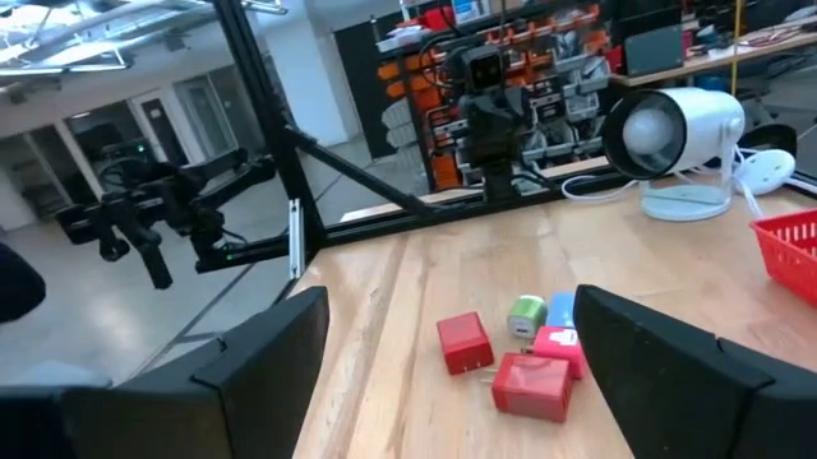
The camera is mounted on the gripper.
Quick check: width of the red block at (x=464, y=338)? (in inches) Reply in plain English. Width-wise, the red block at (x=464, y=338) comes in at 1.7 in.
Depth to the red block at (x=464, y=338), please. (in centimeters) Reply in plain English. The distance from the camera to the red block at (x=464, y=338) is 39.3 cm.
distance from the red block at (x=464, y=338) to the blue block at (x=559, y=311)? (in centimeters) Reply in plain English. The 3D distance between the red block at (x=464, y=338) and the blue block at (x=559, y=311) comes to 9.4 cm.
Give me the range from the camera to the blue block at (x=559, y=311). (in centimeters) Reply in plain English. The blue block at (x=559, y=311) sits 39.0 cm from the camera.
